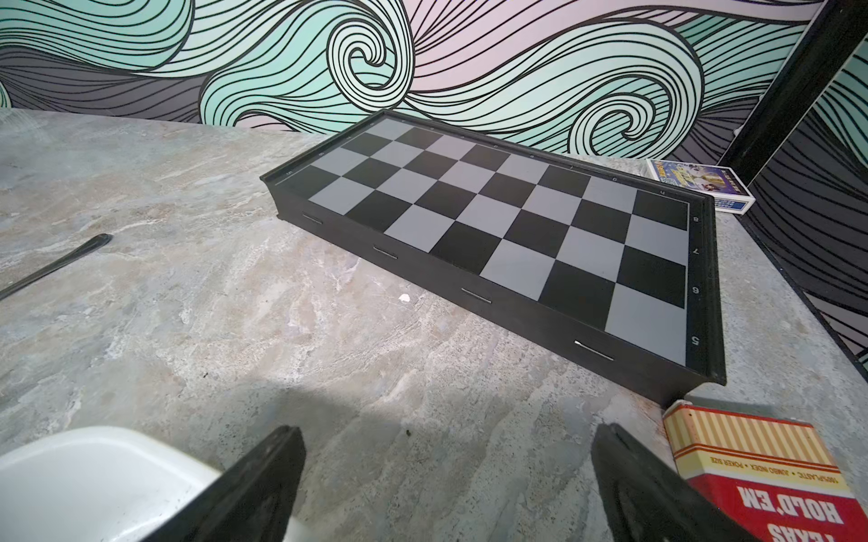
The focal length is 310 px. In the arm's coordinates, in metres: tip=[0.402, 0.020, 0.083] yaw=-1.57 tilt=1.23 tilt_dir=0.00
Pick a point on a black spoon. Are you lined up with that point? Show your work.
Black spoon: at (97, 241)
Spot straight below the gripper: (440, 492)
Offset right in the image ~ -0.295 m
Offset up in the image ~ 0.164 m
Image right, in the arm's axes = (cos(yaw), sin(yaw)) = (cos(-1.57), sin(-1.57)) = (0.001, -1.000)
Image up, in the arm's axes = (-sin(yaw), cos(yaw)) = (1.000, 0.001)
Move = offset right * image right + offset up * image up = -0.295 * (0.001, -1.000) + 0.164 * (1.000, 0.001) = (0.164, 0.295) m
Target = tip + move = (0.402, 0.020) + (0.164, 0.295) = (0.566, 0.315) m
Length of the move = sqrt(0.164**2 + 0.295**2) = 0.338 m
Lined up (within 0.02 m)? 0.338 >= 0.02, so no
